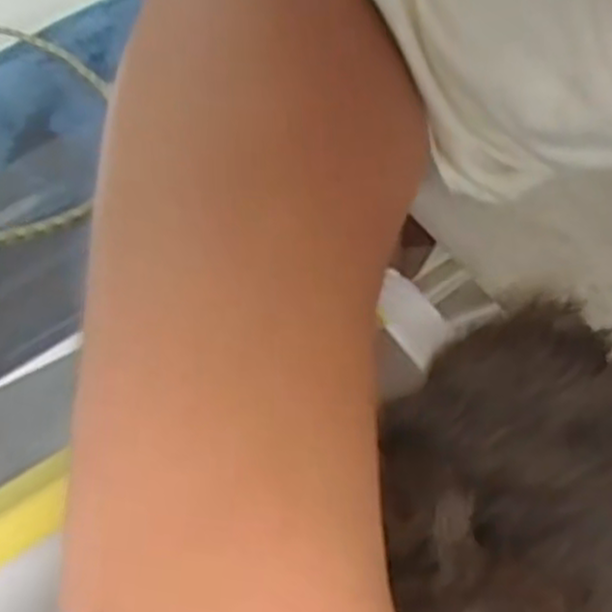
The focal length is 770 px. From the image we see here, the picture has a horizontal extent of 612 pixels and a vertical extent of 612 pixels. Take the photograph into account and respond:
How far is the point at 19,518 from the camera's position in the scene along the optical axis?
0.248m

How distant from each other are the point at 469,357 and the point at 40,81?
0.745ft

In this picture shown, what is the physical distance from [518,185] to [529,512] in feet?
0.382

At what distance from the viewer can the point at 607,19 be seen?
201mm

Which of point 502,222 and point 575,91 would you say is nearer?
point 575,91

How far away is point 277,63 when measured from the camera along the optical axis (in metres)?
0.228

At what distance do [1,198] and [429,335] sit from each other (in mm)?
186

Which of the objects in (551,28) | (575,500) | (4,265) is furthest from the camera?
(4,265)

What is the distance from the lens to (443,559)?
20.1 cm

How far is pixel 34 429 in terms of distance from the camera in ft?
0.868

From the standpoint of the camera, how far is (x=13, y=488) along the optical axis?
25.4cm

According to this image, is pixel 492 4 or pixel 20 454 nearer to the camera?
pixel 492 4

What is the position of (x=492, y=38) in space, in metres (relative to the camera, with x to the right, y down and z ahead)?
(0.051, -0.074, 0.216)

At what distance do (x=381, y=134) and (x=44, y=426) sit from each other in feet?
0.499

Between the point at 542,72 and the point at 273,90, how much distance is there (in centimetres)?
7.5

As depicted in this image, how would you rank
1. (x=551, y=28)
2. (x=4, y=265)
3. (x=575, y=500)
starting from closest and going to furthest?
1. (x=551, y=28)
2. (x=575, y=500)
3. (x=4, y=265)

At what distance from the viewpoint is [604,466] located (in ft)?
0.807

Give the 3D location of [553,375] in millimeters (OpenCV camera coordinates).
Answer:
(81, 23, 260)

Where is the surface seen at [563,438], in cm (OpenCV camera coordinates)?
(8.0, 4.2, 24.9)

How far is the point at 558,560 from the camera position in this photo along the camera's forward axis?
0.765 ft

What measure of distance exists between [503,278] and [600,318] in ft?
0.128

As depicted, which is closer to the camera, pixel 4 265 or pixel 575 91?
pixel 575 91

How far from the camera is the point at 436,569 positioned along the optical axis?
0.653 ft
